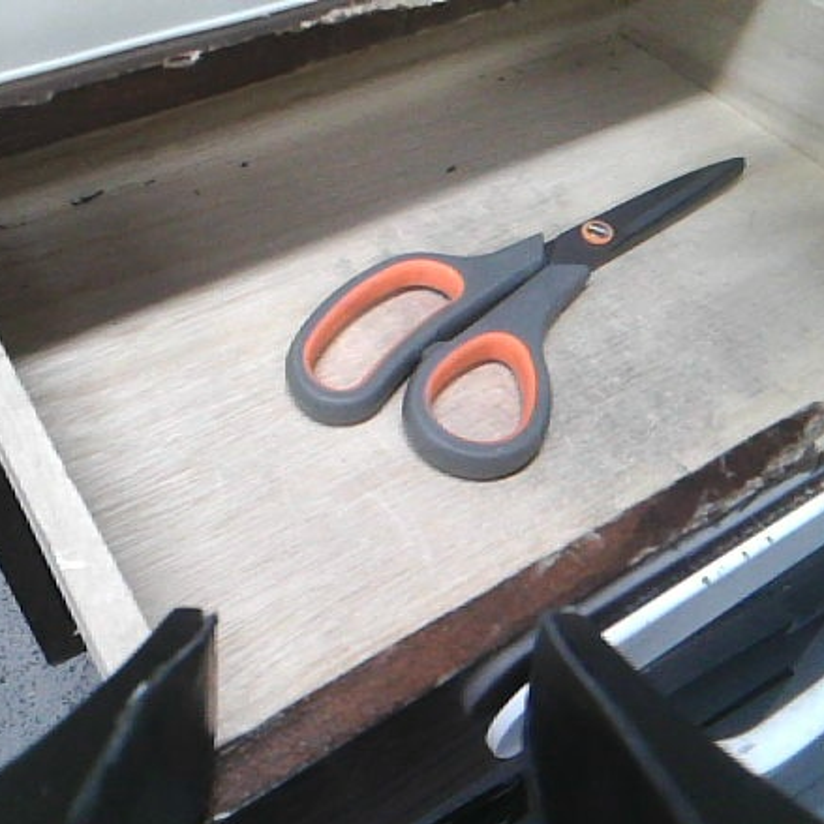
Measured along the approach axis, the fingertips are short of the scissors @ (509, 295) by 18 centimeters.
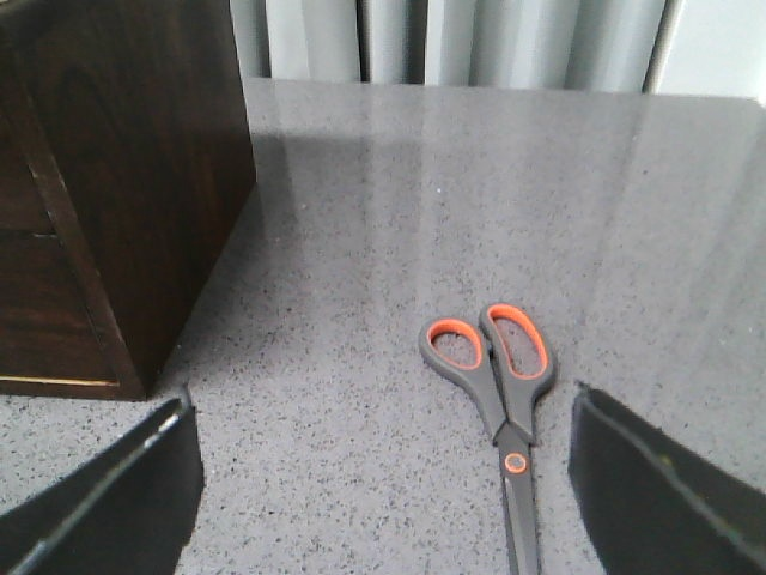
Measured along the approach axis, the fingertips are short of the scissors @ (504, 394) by 18 centimeters.
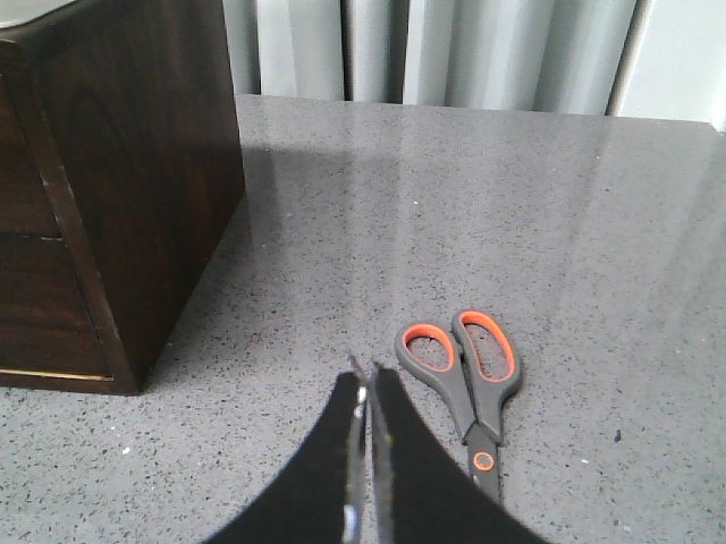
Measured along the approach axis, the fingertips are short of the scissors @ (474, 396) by 18 centimeters.
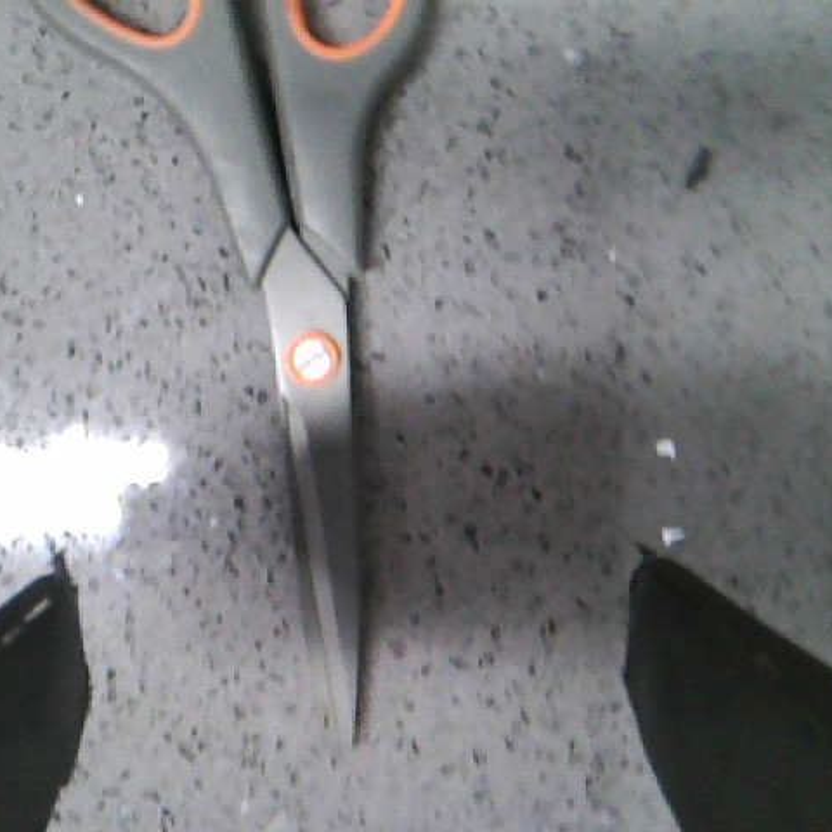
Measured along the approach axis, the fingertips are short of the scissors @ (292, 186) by 7 centimeters.
